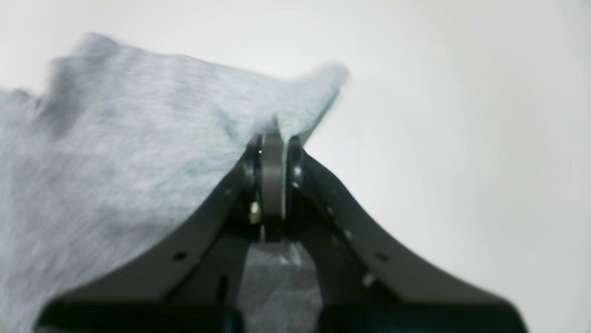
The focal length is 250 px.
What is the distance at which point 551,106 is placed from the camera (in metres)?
0.194

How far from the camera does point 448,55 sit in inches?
7.57

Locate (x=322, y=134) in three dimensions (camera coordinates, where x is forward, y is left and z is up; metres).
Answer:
(0.169, -0.018, 0.022)

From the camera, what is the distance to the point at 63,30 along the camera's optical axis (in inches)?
6.37

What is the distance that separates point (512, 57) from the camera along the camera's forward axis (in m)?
0.198

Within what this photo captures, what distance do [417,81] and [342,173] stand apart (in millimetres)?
91

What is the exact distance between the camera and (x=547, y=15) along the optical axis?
0.690 ft

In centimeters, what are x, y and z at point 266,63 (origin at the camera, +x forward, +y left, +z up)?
(17.4, 2.1, 7.1)

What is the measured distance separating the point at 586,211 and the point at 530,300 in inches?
3.15

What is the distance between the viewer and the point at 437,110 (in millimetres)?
183

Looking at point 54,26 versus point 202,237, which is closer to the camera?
point 202,237

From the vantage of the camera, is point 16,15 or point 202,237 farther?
point 16,15

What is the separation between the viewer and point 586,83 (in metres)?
0.202

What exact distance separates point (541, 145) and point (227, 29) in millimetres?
244

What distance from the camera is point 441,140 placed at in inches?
7.05

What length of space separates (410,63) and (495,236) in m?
0.134

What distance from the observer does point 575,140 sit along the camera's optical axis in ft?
0.624

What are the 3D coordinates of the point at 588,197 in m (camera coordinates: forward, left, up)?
(0.181, -0.214, -0.023)

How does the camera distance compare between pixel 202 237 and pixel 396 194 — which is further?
pixel 396 194

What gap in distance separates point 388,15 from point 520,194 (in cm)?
16.2

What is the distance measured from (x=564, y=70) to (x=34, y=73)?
15.07 inches
